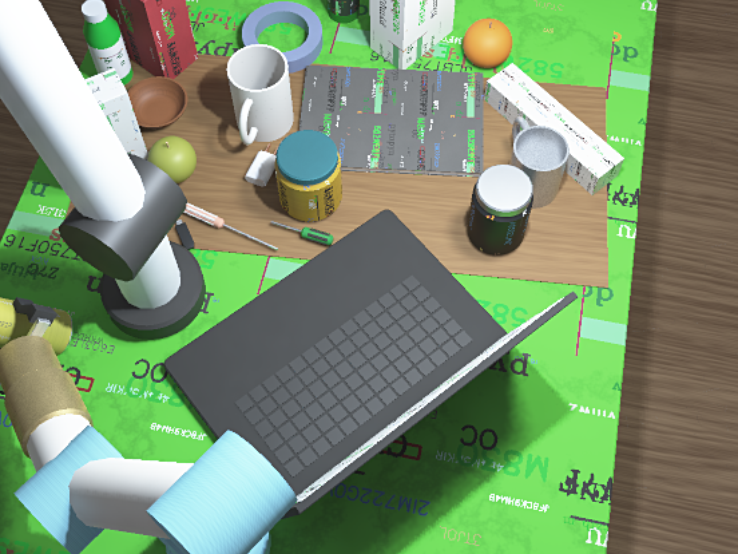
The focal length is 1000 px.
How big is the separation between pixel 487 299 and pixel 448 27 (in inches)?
16.58

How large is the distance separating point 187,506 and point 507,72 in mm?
787

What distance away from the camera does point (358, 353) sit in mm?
1171

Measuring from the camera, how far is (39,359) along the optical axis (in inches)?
40.36

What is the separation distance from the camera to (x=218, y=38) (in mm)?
1417

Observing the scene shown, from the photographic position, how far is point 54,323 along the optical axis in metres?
1.113

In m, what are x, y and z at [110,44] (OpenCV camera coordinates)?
(-0.339, -0.304, 1.300)

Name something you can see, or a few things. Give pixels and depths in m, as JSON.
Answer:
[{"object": "box", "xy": [547, 111], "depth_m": 1.300}, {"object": "mug", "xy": [261, 106], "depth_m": 1.261}, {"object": "screwdriver", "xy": [312, 234], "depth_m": 1.244}, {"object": "bottle", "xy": [104, 40], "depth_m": 1.290}]

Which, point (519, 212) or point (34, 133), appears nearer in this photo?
point (34, 133)

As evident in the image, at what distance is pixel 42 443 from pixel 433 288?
0.489 m

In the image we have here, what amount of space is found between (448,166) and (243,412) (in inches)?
16.41

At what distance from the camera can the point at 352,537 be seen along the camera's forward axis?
1.087 m

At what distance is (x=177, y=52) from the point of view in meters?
1.349

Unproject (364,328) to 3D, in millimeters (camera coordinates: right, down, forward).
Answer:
(-6, 61, 1186)

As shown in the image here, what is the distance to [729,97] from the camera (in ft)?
7.309

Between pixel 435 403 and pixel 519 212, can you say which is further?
pixel 519 212

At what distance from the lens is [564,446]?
1134 mm
